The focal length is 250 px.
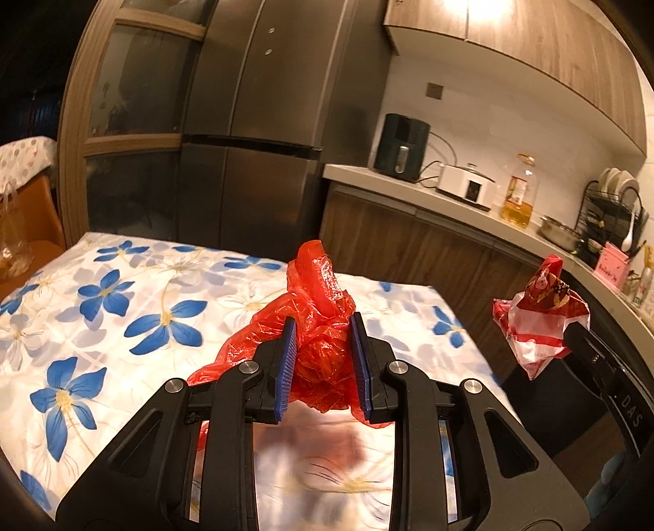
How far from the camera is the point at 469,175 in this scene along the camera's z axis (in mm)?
835

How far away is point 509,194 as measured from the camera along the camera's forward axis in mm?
879

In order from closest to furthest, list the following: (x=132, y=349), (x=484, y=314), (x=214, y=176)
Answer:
(x=132, y=349) → (x=484, y=314) → (x=214, y=176)

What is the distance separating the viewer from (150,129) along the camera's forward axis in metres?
0.830

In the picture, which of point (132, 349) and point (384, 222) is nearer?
point (132, 349)

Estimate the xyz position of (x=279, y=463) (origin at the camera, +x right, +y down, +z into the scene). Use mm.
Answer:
(-33, 150, 136)

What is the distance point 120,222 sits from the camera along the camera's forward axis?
33.50 inches

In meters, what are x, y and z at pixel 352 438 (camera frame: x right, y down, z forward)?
(0.023, 0.147, 0.166)

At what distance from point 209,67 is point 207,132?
325 mm

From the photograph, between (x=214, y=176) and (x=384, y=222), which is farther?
(x=214, y=176)

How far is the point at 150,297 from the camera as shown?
258mm

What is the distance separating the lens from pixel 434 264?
0.789 m

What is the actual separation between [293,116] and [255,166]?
22.2 cm

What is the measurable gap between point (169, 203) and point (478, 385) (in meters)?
1.365

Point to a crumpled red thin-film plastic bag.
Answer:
[319,310]

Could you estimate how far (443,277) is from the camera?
787mm

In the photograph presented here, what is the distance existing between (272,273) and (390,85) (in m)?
1.283

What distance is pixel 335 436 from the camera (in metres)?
0.165
